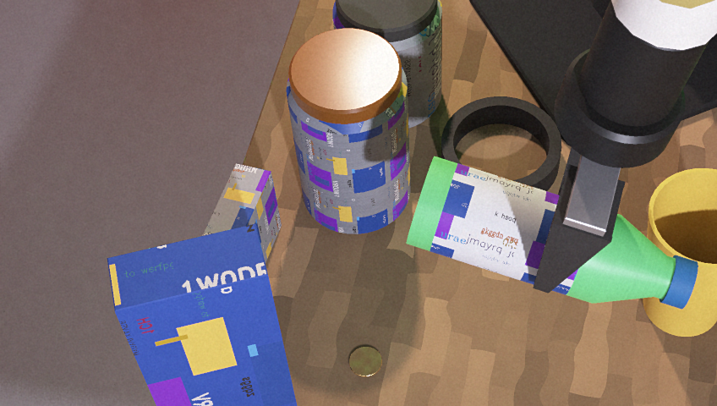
Prompt: Compute the depth of the spot at pixel (449,92) in camera coordinates. No need to be exact. Write numbers in words.
Response: One hundred one centimetres

Prompt: Depth estimate for the jar at (350,129), please. No need to be exact. Write numbers in words.
Response: Eighty-three centimetres

Prompt: Verify: the box at (204,321) has smaller depth from the camera than the coin at (365,361). (Y/N)
Response: Y

